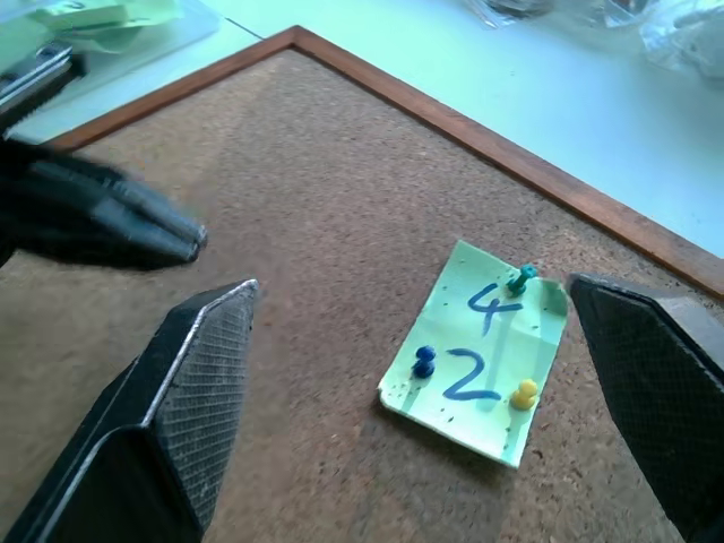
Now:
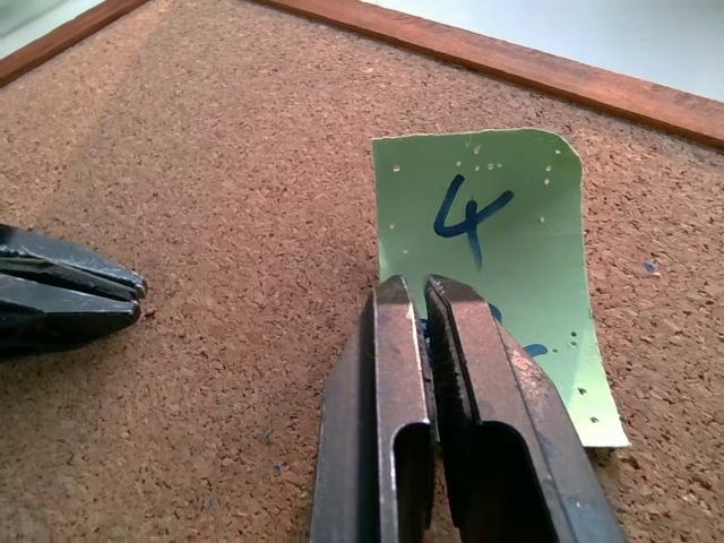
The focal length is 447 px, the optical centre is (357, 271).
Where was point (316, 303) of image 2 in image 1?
[359, 318]
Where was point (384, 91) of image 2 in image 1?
[430, 172]
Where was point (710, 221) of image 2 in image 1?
hidden
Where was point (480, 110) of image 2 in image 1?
[496, 201]
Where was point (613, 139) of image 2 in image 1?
[586, 241]
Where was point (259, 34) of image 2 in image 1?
[346, 106]
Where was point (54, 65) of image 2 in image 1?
[189, 102]
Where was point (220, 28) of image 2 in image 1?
[316, 95]
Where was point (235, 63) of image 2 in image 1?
[324, 127]
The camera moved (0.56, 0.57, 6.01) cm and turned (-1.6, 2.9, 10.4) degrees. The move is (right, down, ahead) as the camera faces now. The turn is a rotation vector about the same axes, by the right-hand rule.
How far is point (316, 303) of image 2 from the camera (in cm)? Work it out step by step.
In image 1: (359, 318)
Lens distortion: small
Corrected for the turn = (359, 318) rotated by (1.6, -2.9, -10.4) degrees = (344, 306)
Shift in x = 344 − 316 = 28 px
Pixels from centre = 344 − 357 = -13 px
Depth = (focal length × move right − pixels from centre × move ahead) / shift = (447 × 0.56 − (-13) × 6.01) / 28 = (250.32 − (-78.13)) / 28 = 328.45 / 28 = 11.7 cm
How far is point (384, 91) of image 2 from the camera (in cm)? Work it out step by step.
In image 1: (430, 172)
Lens distortion: small
Corrected for the turn = (430, 172) rotated by (1.6, -2.9, -10.4) degrees = (387, 150)
Shift in y = 150 − 91 = 59 px
Pixels from centre = 150 − 271 = -121 px
Depth = (focal length × move down − pixels from centre × move ahead) / shift = (447 × 0.57 − (-121) × 6.01) / 59 = (254.79 − (-727.21)) / 59 = 982 / 59 = 16.6 cm
